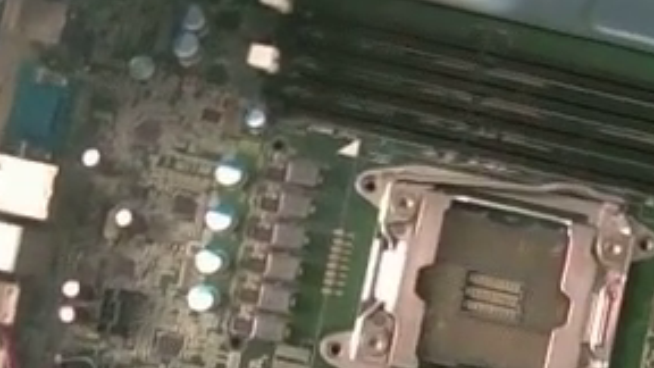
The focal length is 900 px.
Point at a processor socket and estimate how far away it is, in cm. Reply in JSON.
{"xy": [496, 276], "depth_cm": 30.0}
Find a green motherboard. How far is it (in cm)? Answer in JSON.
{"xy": [314, 230], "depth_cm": 30.0}
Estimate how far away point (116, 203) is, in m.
0.30
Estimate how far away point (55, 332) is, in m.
0.30
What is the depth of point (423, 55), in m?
0.30
